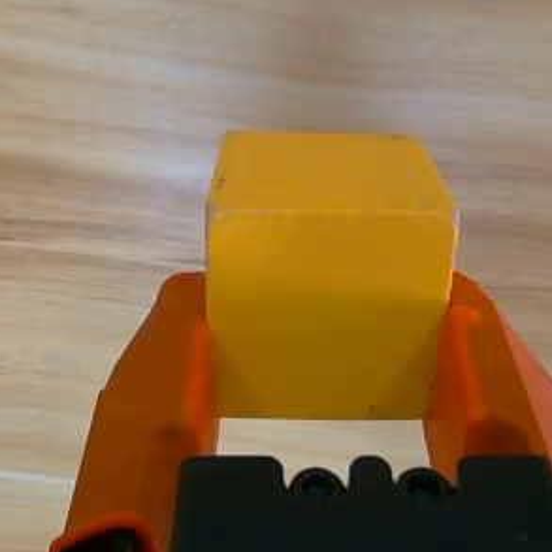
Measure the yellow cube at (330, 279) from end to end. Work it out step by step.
Physical span ≈ 5.3 cm
Edge pixels: (328, 417), (334, 134)
Span in the image = √((334 − 328)² + (417 − 134)²) = 283 px
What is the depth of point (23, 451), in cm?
28.2
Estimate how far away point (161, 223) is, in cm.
24.9
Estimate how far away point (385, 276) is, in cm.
12.1
